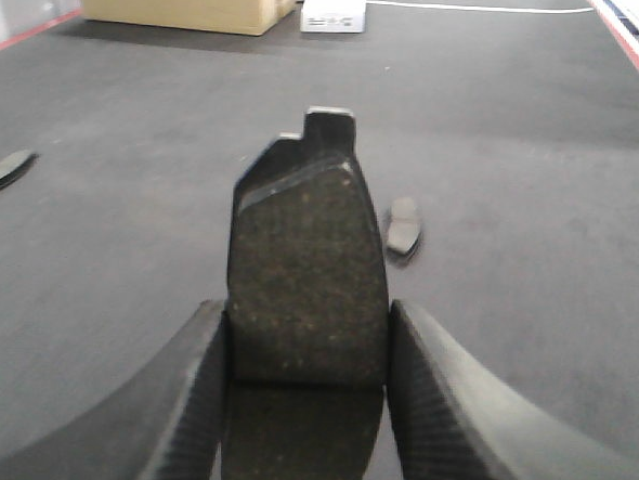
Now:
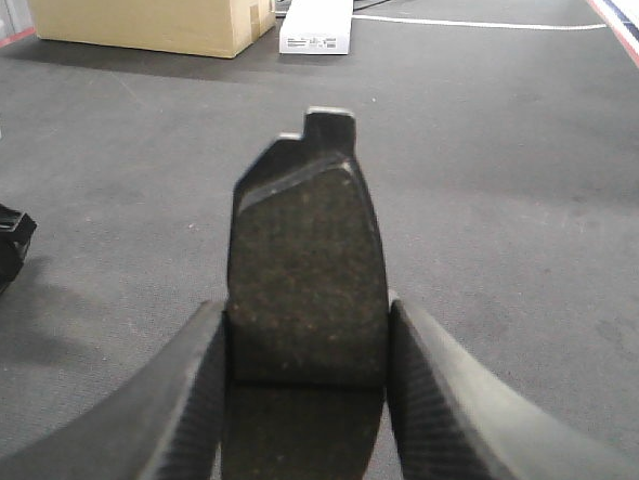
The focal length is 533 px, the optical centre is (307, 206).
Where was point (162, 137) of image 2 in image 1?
[208, 96]
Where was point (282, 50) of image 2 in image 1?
[303, 29]
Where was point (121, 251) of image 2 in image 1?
[189, 175]
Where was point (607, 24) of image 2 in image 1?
[594, 8]
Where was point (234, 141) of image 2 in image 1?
[269, 99]
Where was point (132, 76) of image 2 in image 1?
[173, 50]
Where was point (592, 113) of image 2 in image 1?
[576, 78]
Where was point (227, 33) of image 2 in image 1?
[256, 12]
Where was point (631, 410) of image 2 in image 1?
[591, 271]
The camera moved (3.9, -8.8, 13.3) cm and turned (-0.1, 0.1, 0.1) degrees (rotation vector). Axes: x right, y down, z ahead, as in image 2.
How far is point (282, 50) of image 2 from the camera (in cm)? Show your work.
In image 1: (303, 29)
Lens distortion: small
Without the rotation = (303, 29) rotated by (0.1, -0.1, -0.1) degrees = (302, 28)
Disparity in y = 28 − 50 = -22 px
Pixels from centre = 28 − 206 = -178 px
Depth = (focal length × move down − pixels from centre × move ahead) / disparity = (533 × (-8.8) − (-178) × 13.3) / (-22) = (-4690.4 − (-2367.4)) / (-22) = -2323 / (-22) = 105.6 cm
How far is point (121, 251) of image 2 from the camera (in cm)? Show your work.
In image 1: (189, 175)
Lens distortion: small
Without the rotation = (189, 175) rotated by (0.1, -0.1, -0.1) degrees = (188, 174)
Disparity in y = 174 − 251 = -77 px
Pixels from centre = 174 − 206 = -32 px
Depth = (focal length × move down − pixels from centre × move ahead) / disparity = (533 × (-8.8) − (-32) × 13.3) / (-77) = (-4690.4 − (-425.6)) / (-77) = -4264.8 / (-77) = 55.4 cm
